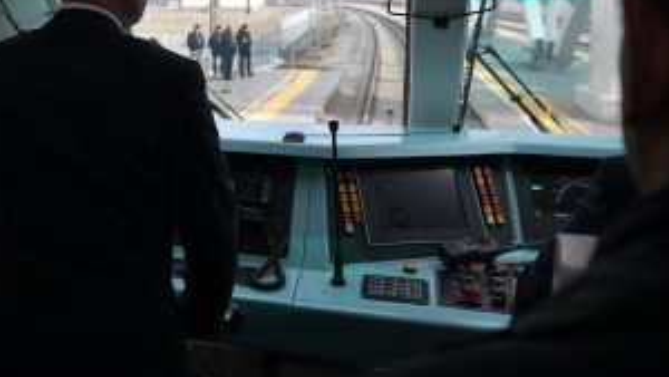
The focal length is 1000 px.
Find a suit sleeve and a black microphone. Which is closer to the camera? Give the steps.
Suit sleeve: pixel (204, 210), depth ≈ 187.1 cm
Black microphone: pixel (337, 210), depth ≈ 256.8 cm
Compare the depths: 187.1 < 256.8
Closer: suit sleeve
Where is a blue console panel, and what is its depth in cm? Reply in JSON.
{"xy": [373, 237], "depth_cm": 254.6}
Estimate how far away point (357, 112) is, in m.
3.109
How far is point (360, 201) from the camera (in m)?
2.597
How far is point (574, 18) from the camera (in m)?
2.726
